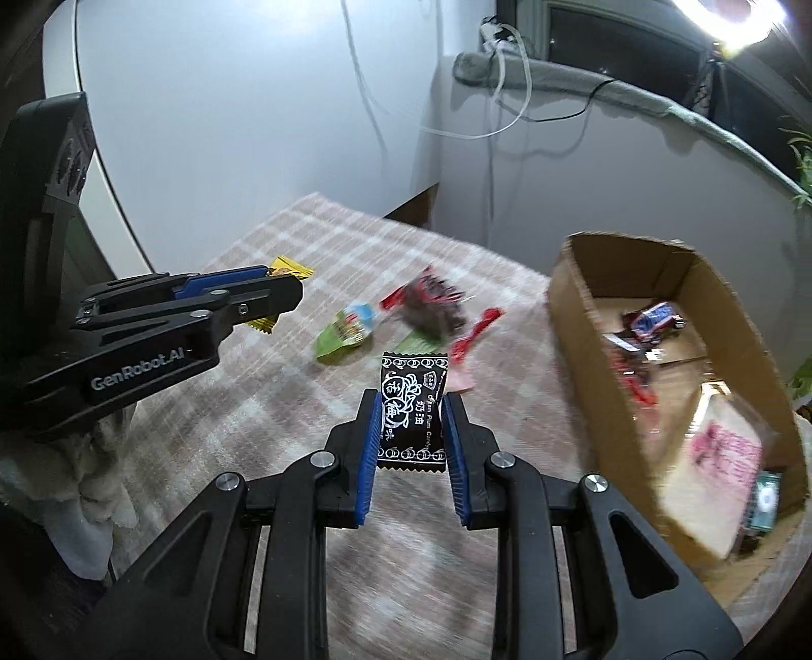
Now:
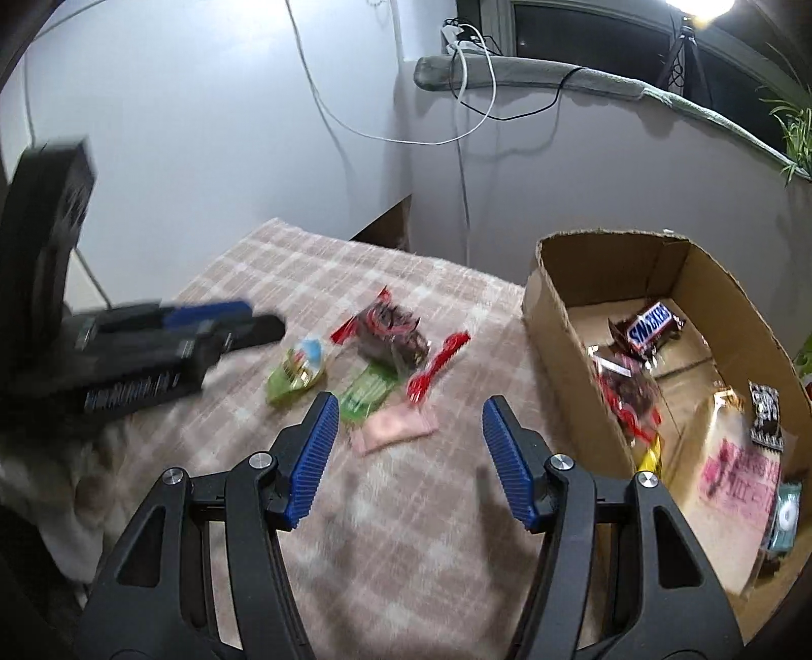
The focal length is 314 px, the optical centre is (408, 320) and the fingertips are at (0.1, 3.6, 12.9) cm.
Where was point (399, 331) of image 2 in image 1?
[446, 301]
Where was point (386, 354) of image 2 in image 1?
[431, 321]
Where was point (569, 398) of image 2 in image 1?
[584, 374]
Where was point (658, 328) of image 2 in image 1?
[659, 323]
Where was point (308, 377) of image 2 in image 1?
[361, 335]
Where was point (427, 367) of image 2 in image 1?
[468, 334]
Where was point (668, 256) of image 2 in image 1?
[674, 264]
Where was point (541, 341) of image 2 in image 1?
[563, 324]
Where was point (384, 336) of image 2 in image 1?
[432, 304]
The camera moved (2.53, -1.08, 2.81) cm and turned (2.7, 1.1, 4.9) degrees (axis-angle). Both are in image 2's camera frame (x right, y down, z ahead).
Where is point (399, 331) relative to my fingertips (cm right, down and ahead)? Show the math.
Match in image 1: (446, 301)
Lens distortion: small
With the camera's turn undone = (446, 301) rotated by (-2.7, -1.1, -4.9) degrees = (439, 313)
Disparity in x = 439 - 399 = 40 px
Pixels from centre = 439 - 408 = 31 px
Depth = (focal length · move right - pixels from centre · move ahead) / disparity = (314 · 2.53 - 31 · 2.81) / 40 = (794.42 - 87.11) / 40 = 707.31 / 40 = 17.7 cm
Right of the camera = (x - centre x) · depth / focal length = (399 - 408) · 17.7 / 314 = -0.5 cm
Down from the camera = (y - centre y) · depth / focal length = (331 - 320) · 17.7 / 314 = 0.6 cm
Offset = (right, down, depth) - fingertips = (-0.5, 0.6, 17.7) - (0.1, 3.6, 12.9) = (-0.6, -3.0, 4.8) cm
If I closed now, would that point be between the fingertips? no
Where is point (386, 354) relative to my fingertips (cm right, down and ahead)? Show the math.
Match in image 1: (431, 321)
Lens distortion: small
With the camera's turn undone = (431, 321) rotated by (-2.7, -1.1, -4.9) degrees = (426, 334)
Disparity in x = 426 - 386 = 40 px
Pixels from centre = 426 - 408 = 18 px
Depth = (focal length · move right - pixels from centre · move ahead) / disparity = (314 · 2.53 - 18 · 2.81) / 40 = (794.42 - 50.58) / 40 = 743.84 / 40 = 18.6 cm
Right of the camera = (x - centre x) · depth / focal length = (386 - 408) · 18.6 / 314 = -1.3 cm
Down from the camera = (y - centre y) · depth / focal length = (354 - 320) · 18.6 / 314 = 2.0 cm
Offset = (right, down, depth) - fingertips = (-1.3, 2.0, 18.6) - (0.1, 3.6, 12.9) = (-1.4, -1.6, 5.7) cm
If I closed now, would that point be between the fingertips? no
